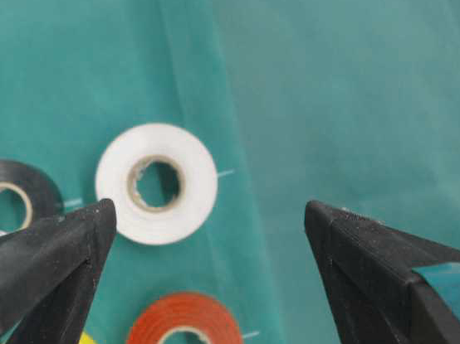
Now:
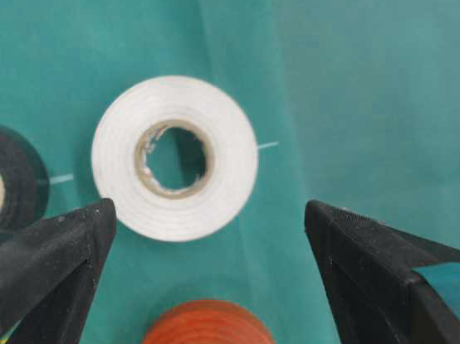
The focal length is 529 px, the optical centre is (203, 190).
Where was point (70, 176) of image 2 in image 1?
[79, 201]
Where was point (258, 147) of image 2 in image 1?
[218, 174]
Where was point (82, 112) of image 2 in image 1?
[88, 152]
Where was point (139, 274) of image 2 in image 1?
[132, 273]
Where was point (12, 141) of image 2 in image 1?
[38, 174]
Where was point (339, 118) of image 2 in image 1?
[279, 152]
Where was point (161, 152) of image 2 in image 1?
[147, 180]
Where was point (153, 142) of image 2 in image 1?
[141, 172]
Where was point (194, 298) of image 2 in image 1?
[174, 291]
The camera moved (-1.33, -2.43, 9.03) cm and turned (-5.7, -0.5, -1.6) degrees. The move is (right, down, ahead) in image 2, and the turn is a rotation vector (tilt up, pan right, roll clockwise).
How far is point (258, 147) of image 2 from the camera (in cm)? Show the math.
Match in image 1: (218, 174)
Lens distortion: small
Corrected for the turn = (218, 174) rotated by (5.7, 0.5, 1.6) degrees = (224, 121)
Disparity in x = 224 − 258 = -34 px
Pixels from centre = 224 − 203 = 21 px
Depth = (focal length × move right − pixels from centre × move ahead) ÷ disparity = (529 × (-1.33) − 21 × 9.03) ÷ (-34) = (-703.57 − 189.63) ÷ (-34) = -893.2 ÷ (-34) = 26.3 cm
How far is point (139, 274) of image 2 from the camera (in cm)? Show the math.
Match in image 1: (132, 273)
Lens distortion: small
Corrected for the turn = (132, 273) rotated by (5.7, 0.5, 1.6) degrees = (136, 218)
Disparity in y = 218 − 274 = -56 px
Pixels from centre = 218 − 190 = 28 px
Depth = (focal length × move down − pixels from centre × move ahead) ÷ disparity = (529 × (-2.43) − 28 × 9.03) ÷ (-56) = (-1285.47 − 252.84) ÷ (-56) = -1538.31 ÷ (-56) = 27.5 cm
